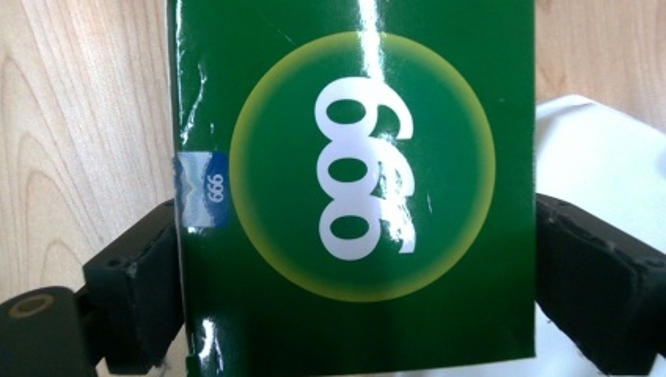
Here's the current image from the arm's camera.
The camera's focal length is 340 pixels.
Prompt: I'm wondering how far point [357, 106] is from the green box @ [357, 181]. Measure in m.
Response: ~0.015m.

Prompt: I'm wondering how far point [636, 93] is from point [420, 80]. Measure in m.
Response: ~0.143m.

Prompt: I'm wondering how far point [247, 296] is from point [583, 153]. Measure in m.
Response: ~0.123m.

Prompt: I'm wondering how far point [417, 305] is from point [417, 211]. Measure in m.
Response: ~0.020m.

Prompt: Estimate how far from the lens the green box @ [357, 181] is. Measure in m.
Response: ~0.069m.

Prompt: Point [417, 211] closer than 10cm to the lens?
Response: Yes.

